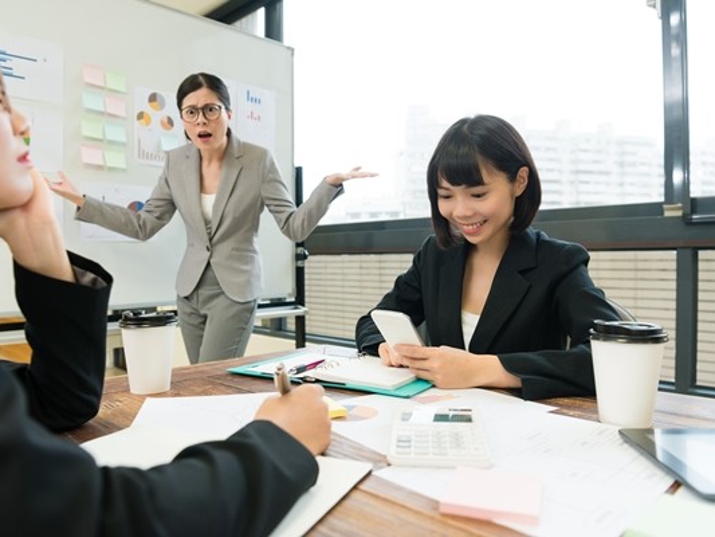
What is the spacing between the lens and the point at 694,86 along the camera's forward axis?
6.34 feet

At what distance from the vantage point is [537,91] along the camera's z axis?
7.55 feet

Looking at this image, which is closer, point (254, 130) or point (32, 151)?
point (32, 151)

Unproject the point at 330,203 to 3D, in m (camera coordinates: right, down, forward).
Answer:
(-0.10, -0.25, 2.07)

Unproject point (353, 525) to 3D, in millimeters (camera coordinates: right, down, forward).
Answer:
(-4, 232, 486)

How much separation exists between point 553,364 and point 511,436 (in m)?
0.31

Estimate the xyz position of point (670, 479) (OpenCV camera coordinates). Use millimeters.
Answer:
(332, 224, 583)

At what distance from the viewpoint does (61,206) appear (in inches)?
77.5

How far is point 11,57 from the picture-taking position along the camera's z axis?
1.81m

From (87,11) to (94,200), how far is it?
0.74 meters

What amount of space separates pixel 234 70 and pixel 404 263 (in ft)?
4.15

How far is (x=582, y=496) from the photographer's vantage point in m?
0.54

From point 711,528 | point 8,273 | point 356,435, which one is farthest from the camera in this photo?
point 8,273

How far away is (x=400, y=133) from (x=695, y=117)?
1.31 m

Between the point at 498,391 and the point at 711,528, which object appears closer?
the point at 711,528

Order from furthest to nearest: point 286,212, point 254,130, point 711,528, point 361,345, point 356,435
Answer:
point 254,130, point 286,212, point 361,345, point 356,435, point 711,528

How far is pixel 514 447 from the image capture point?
681 millimetres

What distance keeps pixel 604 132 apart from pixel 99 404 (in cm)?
204

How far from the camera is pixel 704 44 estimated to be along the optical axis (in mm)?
1912

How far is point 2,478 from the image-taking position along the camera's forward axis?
34cm

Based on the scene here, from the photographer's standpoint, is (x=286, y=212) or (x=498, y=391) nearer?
(x=498, y=391)

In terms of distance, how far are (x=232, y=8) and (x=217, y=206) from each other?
2.29m

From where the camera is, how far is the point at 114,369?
3146 mm
